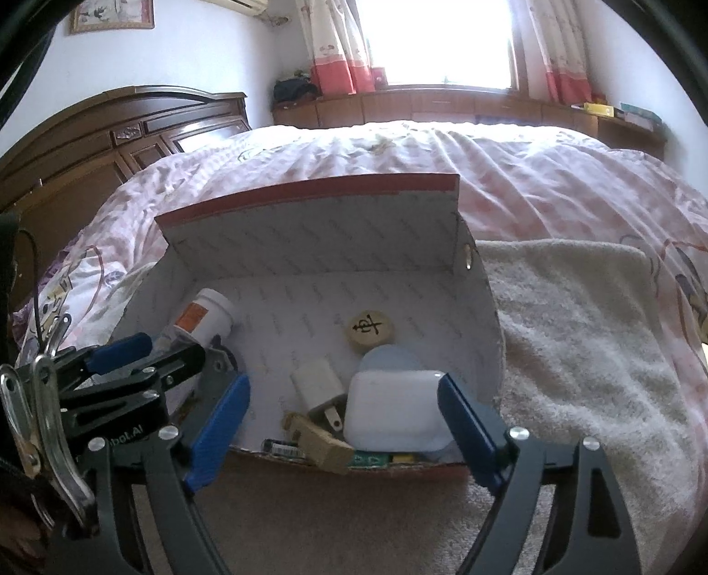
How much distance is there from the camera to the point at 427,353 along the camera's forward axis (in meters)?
0.176

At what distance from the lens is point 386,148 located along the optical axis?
0.432m

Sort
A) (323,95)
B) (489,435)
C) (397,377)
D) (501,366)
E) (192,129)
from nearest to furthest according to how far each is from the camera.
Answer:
(489,435) < (501,366) < (397,377) < (192,129) < (323,95)

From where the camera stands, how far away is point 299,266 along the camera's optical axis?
0.249 metres

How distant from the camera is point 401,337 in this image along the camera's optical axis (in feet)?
0.620

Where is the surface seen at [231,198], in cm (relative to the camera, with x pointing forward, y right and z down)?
(20.3, -9.8, -7.3)

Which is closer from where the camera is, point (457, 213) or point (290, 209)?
point (457, 213)

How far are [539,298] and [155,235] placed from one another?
641mm

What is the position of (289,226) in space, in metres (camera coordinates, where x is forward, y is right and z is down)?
(0.218, -0.052, -0.049)

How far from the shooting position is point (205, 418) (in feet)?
0.240

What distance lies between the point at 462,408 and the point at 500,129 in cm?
130.9

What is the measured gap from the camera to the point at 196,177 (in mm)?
619

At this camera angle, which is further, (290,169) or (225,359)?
(290,169)

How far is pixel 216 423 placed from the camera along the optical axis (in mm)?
74

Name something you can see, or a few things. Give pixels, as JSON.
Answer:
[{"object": "wooden block", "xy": [320, 442]}]

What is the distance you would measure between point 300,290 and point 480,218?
210 mm

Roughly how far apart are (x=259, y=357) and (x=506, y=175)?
14.54 inches

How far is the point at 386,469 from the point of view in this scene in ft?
0.297
